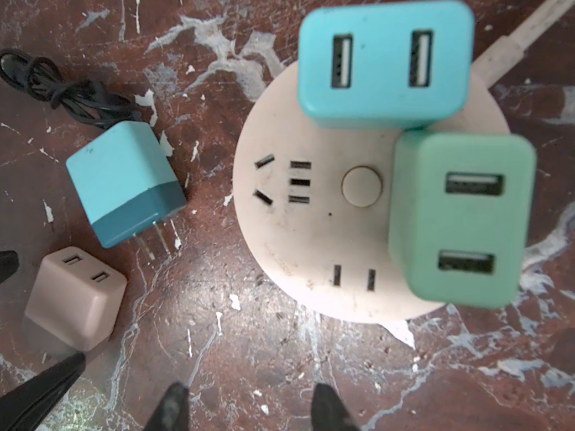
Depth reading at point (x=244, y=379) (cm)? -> 20.1 cm
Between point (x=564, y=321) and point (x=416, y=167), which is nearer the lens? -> Point (x=416, y=167)
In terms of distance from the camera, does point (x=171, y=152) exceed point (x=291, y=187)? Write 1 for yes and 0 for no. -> 1
